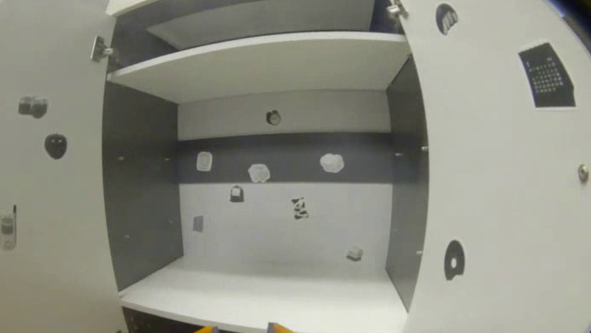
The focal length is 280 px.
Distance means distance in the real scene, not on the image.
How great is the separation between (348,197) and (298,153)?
15.9cm

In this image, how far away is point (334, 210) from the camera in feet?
2.00

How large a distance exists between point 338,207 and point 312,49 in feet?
1.27

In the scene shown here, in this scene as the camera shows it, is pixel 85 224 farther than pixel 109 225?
No

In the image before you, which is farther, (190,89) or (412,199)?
(190,89)

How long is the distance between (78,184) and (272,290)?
0.40 metres

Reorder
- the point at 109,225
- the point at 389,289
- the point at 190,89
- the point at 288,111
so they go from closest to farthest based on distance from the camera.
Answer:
1. the point at 109,225
2. the point at 389,289
3. the point at 190,89
4. the point at 288,111

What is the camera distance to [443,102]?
0.800ft

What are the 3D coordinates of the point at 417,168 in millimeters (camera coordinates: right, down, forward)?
(187, -4, 392)

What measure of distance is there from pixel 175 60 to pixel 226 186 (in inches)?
14.37

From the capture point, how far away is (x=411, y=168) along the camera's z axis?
426 millimetres

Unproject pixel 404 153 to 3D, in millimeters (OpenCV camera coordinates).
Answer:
(197, -34, 468)

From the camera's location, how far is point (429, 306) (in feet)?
0.78

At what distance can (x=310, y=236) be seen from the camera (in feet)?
2.02

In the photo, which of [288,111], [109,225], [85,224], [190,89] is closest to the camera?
[85,224]

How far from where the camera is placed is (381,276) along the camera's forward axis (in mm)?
526

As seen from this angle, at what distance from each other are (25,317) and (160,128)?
1.677ft

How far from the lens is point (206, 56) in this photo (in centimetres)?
37.7

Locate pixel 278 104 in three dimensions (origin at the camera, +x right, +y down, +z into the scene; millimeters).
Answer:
(-34, -164, 620)

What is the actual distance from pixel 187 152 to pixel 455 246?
0.61 m

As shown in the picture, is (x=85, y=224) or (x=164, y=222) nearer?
(x=85, y=224)

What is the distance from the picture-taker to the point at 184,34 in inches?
21.85

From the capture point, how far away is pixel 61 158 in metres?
0.28
